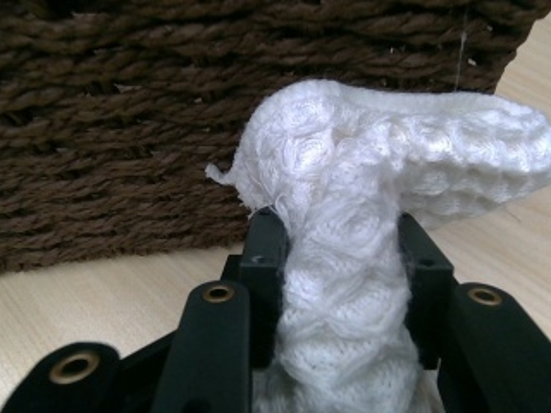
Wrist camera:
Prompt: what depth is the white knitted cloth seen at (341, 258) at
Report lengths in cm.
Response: 7.0

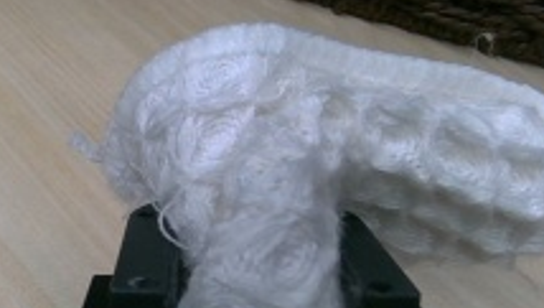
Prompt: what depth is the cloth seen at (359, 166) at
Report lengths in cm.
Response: 8.8

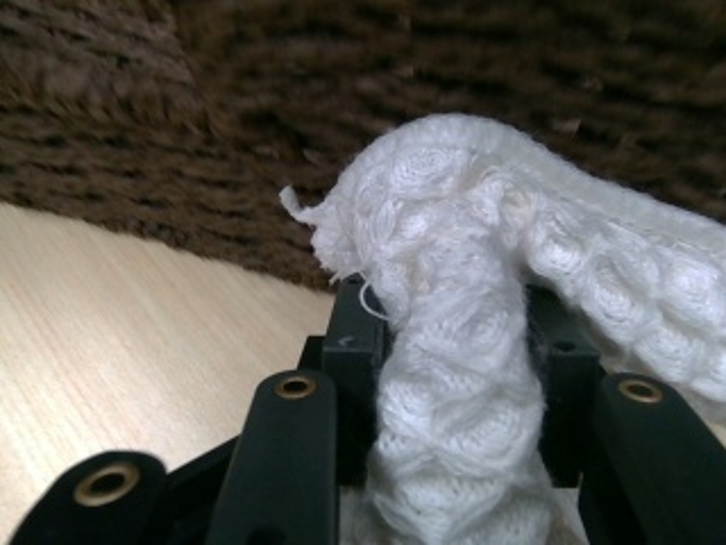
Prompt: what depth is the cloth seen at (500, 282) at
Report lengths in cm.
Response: 7.5

